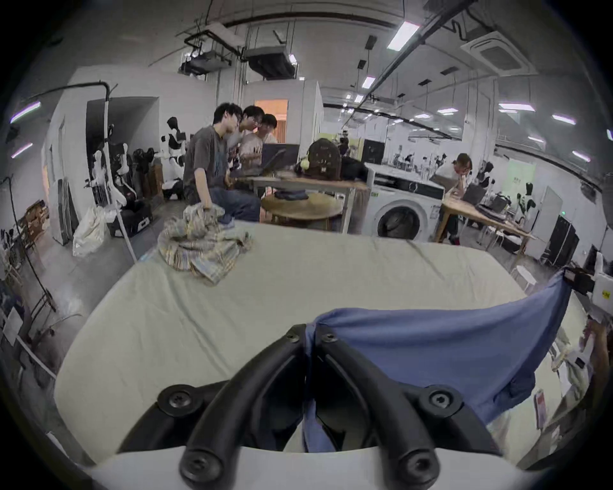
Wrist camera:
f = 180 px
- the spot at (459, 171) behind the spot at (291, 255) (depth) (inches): 31
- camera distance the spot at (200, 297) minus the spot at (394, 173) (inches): -26
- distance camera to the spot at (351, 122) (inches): 242
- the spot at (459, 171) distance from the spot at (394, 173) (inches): 49
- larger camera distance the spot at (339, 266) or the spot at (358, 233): spot at (358, 233)
